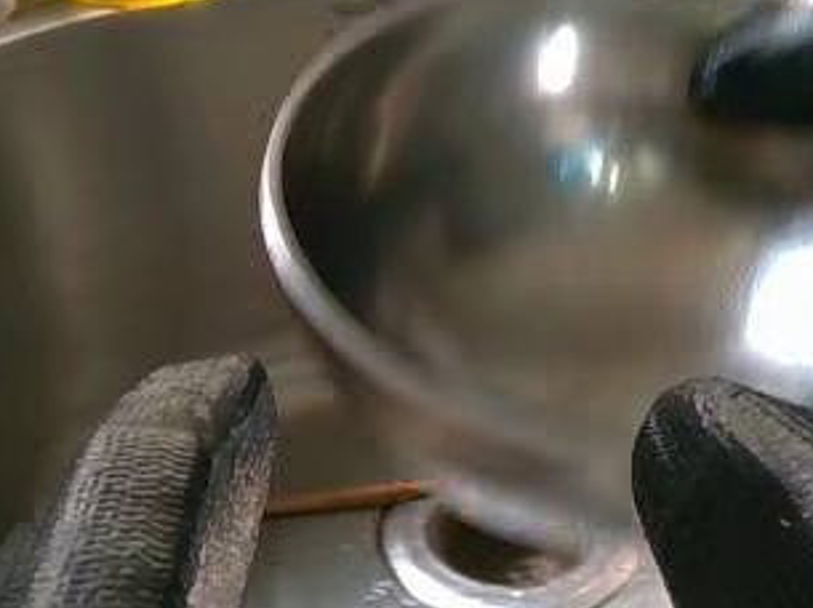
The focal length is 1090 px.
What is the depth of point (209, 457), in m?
0.08
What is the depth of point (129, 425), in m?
0.08
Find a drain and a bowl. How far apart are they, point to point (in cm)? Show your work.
Drain: pixel (467, 574), depth ~ 42.7 cm
Bowl: pixel (515, 241), depth ~ 27.6 cm
Difference in the image plane ~ 12.2 cm
Depth difference = 42.7 - 27.6 = 15.1 cm
Distance = sqrt(difference in the image plane**2 + depth difference**2) = sqrt(12.2**2 + 15.1**2) = 19.4 cm
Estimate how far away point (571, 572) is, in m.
0.42
